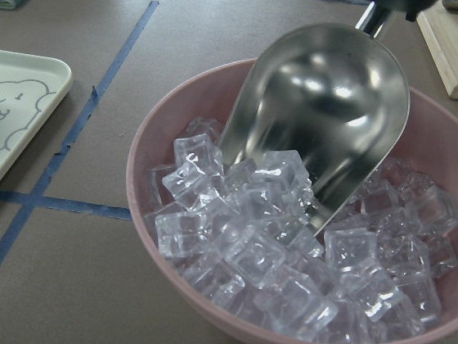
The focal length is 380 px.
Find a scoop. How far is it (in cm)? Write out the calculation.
Pixel: (324, 95)
Edge pixels: (263, 53), (390, 149)
Span in the image = sqrt((390 - 263)**2 + (149 - 53)**2) = 159 px
Physical span ~ 9.8 cm
Depth = focal length * physical span / span in the image = 380 * 9.8 / 159 = 23.4 cm
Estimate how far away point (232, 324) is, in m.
0.159
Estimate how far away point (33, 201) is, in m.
0.288
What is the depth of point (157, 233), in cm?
19.2
